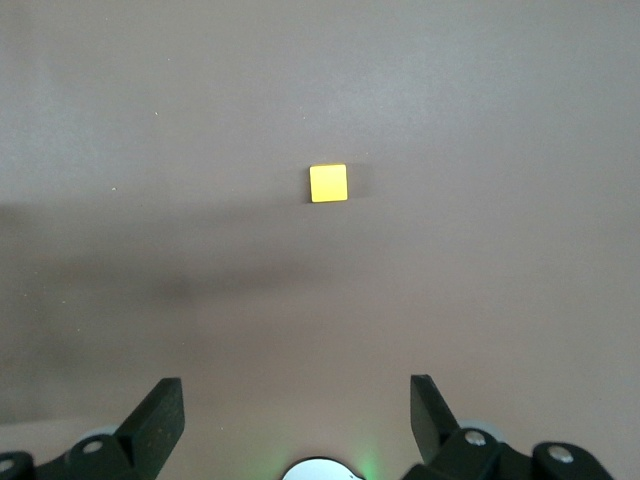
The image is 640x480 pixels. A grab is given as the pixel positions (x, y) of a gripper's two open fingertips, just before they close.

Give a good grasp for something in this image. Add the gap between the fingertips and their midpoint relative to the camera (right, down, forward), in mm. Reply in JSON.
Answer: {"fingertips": [[305, 184], [352, 180]], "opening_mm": 72, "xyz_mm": [10, -88, 578]}

